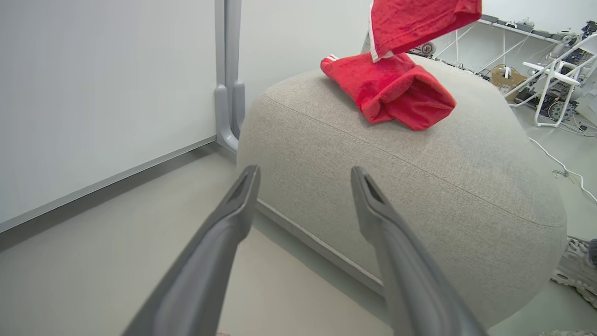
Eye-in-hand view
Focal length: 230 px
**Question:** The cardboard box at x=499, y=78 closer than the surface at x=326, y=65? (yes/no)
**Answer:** no

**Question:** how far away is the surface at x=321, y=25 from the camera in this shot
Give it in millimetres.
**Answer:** about 894 mm

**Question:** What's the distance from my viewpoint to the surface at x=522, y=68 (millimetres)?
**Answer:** about 2347 mm

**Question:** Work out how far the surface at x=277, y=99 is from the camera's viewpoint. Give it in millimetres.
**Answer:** about 413 mm

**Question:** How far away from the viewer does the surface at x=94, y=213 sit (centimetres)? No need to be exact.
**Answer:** about 50 cm

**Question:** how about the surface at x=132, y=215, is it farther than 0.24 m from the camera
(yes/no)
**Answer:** yes

